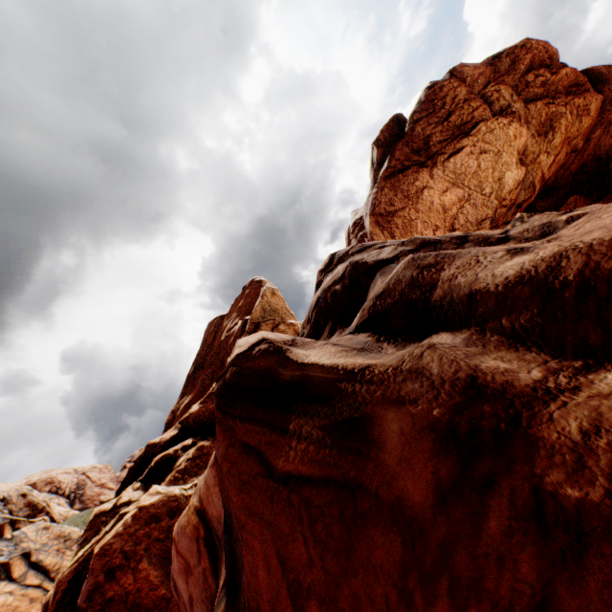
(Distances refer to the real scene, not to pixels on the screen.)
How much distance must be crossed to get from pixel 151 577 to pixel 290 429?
35.7ft

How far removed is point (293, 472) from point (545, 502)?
255cm

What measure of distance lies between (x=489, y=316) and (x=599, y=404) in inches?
65.0

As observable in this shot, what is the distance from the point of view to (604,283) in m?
3.12

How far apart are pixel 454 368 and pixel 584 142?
34.8m

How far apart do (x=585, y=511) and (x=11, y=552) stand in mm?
39922

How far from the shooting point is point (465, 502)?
2793 millimetres

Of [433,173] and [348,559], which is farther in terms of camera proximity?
[433,173]

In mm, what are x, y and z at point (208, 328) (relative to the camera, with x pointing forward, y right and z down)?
(27703, -8787, 2034)

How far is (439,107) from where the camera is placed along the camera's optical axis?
25969 mm

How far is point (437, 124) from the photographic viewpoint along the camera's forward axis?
2600 centimetres

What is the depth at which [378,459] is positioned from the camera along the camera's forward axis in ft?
11.2

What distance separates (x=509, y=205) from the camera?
2542 centimetres

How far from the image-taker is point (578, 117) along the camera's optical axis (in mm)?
23578

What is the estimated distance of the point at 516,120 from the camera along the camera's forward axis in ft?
79.6

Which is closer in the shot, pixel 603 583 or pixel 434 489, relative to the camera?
pixel 603 583

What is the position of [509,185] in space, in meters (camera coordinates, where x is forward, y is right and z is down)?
(23.92, 15.89, -9.46)

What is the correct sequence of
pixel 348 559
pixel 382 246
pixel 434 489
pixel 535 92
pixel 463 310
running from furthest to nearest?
pixel 535 92 > pixel 382 246 > pixel 463 310 > pixel 348 559 > pixel 434 489

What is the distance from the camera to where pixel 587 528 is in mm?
2205

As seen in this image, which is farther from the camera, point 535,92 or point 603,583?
point 535,92

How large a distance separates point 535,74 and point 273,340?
31647mm

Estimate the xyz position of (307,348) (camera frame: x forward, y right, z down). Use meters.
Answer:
(5.80, 0.03, 0.81)

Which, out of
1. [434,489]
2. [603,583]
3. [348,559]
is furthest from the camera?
[348,559]
